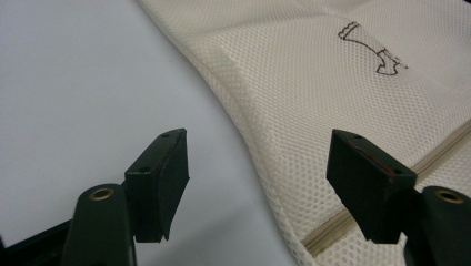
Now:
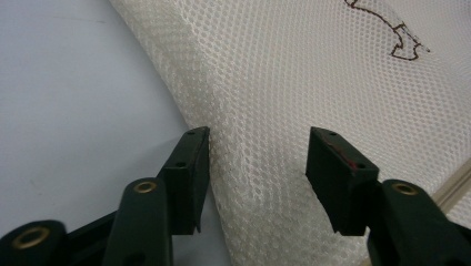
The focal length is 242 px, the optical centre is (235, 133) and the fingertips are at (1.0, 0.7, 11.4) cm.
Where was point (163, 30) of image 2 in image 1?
[216, 63]
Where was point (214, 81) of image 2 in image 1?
[251, 95]
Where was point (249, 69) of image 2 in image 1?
[272, 85]
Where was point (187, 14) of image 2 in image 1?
[229, 53]
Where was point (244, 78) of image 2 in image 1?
[270, 91]
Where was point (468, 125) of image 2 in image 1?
[437, 119]
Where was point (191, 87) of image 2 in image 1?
[236, 97]
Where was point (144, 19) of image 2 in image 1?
[204, 58]
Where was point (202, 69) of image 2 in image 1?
[244, 85]
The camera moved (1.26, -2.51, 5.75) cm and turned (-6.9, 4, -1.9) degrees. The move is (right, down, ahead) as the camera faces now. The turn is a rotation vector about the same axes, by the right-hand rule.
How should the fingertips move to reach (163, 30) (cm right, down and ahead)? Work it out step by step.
Same point in image 1: (216, 63)
Lens distortion: small
Without the rotation = (216, 63) rotated by (6.9, -4, 1.9) degrees = (201, 28)
Disparity in x = 201 - 163 = 38 px
Pixels from centre = 201 - 235 = -34 px
Depth = (focal length * move right - pixels from centre * move ahead) / disparity = (242 * 1.26 - (-34) * 5.75) / 38 = (304.92 - (-195.5)) / 38 = 500.42 / 38 = 13.2 cm
Right of the camera = (x - centre x) * depth / focal length = (163 - 235) * 13.2 / 242 = -3.9 cm
Down from the camera = (y - centre y) * depth / focal length = (30 - 133) * 13.2 / 242 = -5.6 cm
From the fingertips = (right, down, depth) - fingertips = (-3.9, -5.6, 13.2) - (1.0, 0.7, 11.4) = (-4.9, -6.3, 1.8) cm
If I closed now, would that point be between the fingertips? no
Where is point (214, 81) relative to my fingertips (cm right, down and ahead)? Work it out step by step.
Same point in image 1: (251, 95)
Lens distortion: small
Without the rotation = (251, 95) rotated by (6.9, -4, 1.9) degrees = (236, 65)
Disparity in x = 236 - 214 = 22 px
Pixels from centre = 236 - 235 = 1 px
Depth = (focal length * move right - pixels from centre * move ahead) / disparity = (242 * 1.26 - 1 * 5.75) / 22 = (304.92 - 5.75) / 22 = 299.17 / 22 = 13.6 cm
Right of the camera = (x - centre x) * depth / focal length = (214 - 235) * 13.6 / 242 = -1.2 cm
Down from the camera = (y - centre y) * depth / focal length = (81 - 133) * 13.6 / 242 = -2.9 cm
From the fingertips = (right, down, depth) - fingertips = (-1.2, -2.9, 13.6) - (1.0, 0.7, 11.4) = (-2.2, -3.6, 2.2) cm
If I closed now, would that point be between the fingertips? no
